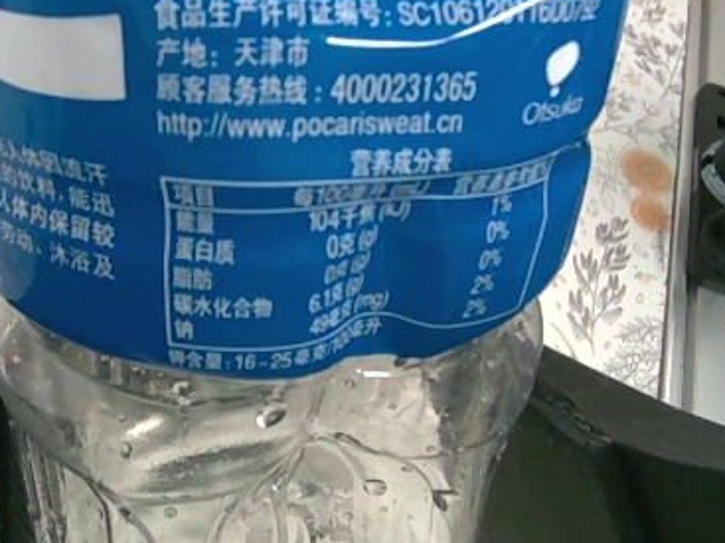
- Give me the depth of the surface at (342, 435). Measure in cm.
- Around 8.3 centimeters
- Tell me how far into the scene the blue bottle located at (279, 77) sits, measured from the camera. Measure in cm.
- Around 5.4 centimeters
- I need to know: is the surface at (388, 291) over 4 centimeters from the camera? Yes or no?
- Yes
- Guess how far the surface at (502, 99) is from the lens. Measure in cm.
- Around 6.4 centimeters
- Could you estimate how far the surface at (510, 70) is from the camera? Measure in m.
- Around 0.063 meters
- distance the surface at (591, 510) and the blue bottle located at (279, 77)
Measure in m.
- Around 0.050 meters
